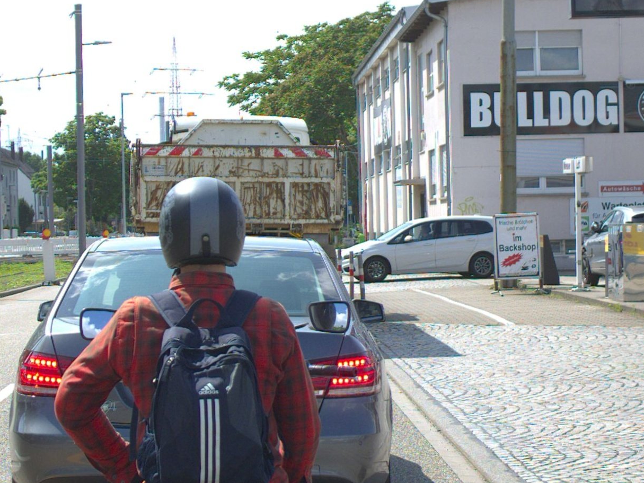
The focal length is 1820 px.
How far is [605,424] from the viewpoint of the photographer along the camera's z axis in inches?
529

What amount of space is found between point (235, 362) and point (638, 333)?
1824 centimetres

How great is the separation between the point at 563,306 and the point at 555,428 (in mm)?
15922

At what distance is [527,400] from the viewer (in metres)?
15.3

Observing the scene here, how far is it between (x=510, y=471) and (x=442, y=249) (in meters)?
35.2

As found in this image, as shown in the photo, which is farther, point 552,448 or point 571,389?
point 571,389

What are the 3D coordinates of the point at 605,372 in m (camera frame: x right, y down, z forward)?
(2.70, 1.25, 17.44)

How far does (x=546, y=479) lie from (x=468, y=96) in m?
39.4

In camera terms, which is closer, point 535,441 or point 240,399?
point 240,399

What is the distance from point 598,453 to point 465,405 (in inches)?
130

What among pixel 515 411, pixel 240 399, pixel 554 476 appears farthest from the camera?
pixel 515 411

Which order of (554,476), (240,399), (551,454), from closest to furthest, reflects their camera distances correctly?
(240,399) < (554,476) < (551,454)

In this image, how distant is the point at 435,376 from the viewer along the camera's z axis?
17.9 meters

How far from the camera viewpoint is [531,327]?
24.4 meters

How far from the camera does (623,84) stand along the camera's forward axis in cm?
4970

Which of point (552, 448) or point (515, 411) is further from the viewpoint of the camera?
point (515, 411)

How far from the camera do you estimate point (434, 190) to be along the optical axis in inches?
2349

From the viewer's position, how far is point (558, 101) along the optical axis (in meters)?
49.8

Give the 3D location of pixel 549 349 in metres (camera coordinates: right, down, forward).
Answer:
(2.60, 1.23, 20.83)

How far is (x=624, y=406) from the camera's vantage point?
1449 cm

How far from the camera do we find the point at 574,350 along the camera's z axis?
20448 millimetres

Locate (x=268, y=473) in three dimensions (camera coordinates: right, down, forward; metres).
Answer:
(-0.14, 0.59, 4.64)

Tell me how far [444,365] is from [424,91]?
41.0 m
